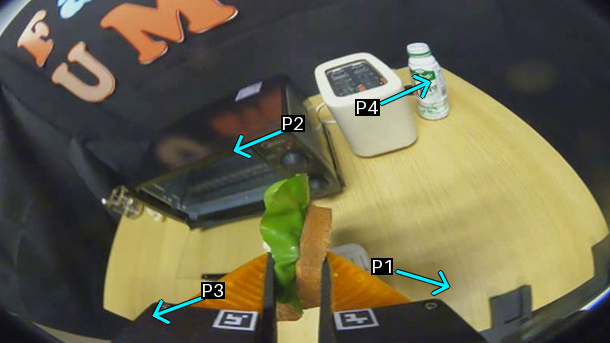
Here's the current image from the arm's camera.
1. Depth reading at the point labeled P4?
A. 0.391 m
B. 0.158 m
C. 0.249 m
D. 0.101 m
A
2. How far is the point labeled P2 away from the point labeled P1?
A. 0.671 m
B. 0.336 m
B
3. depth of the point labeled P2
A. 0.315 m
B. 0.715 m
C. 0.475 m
A
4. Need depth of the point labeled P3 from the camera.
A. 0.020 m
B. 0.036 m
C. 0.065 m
C
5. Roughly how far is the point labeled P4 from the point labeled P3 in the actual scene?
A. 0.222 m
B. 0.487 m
B
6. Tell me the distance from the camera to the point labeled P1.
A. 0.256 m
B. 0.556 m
A
